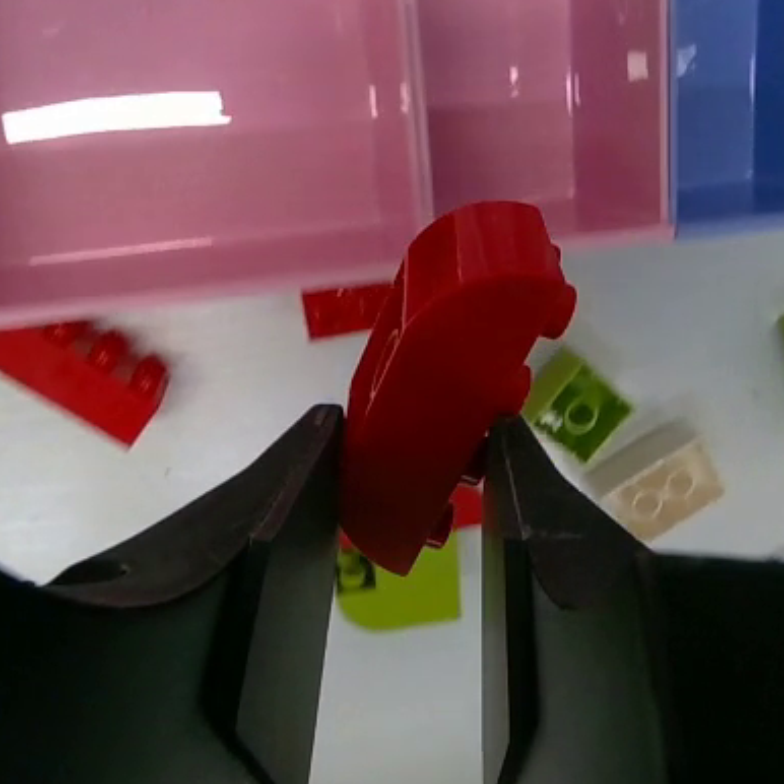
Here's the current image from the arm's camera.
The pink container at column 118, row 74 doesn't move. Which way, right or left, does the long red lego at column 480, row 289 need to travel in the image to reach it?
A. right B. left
B. left
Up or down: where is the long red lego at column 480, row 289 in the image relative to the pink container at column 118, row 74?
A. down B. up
A. down
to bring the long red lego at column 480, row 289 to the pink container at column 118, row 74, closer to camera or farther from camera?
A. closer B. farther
B. farther
